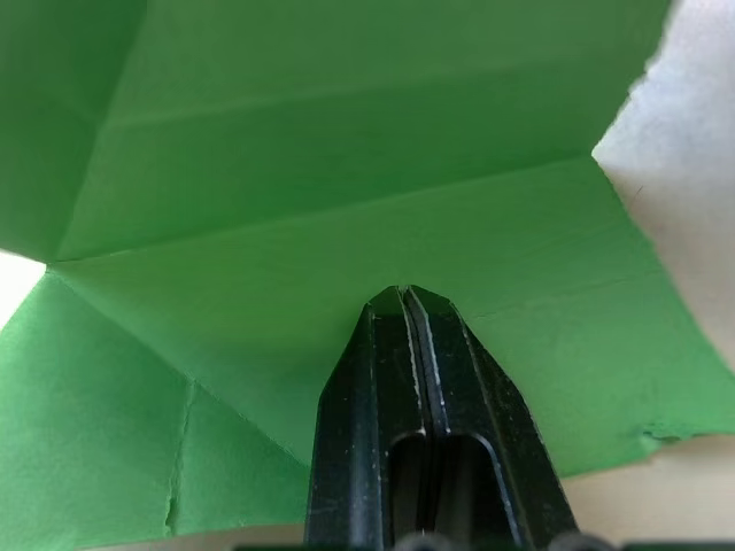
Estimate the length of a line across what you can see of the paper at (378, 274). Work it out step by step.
True size: about 14.5 cm
Edges: (46, 274), (665, 274)
Size in pixels = 665 - 46 = 619 px
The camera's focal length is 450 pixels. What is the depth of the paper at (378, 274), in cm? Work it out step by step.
Distance from the camera = focal length * true size / size in pixels = 450 * 14.5 / 619 = 10.5 cm
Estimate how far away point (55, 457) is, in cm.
8.5
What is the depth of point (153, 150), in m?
0.076
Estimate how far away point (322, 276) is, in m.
0.103
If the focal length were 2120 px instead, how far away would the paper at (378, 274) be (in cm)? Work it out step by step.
Distance from the camera = focal length * true size / size in pixels = 2120 * 14.5 / 619 = 49.7 cm
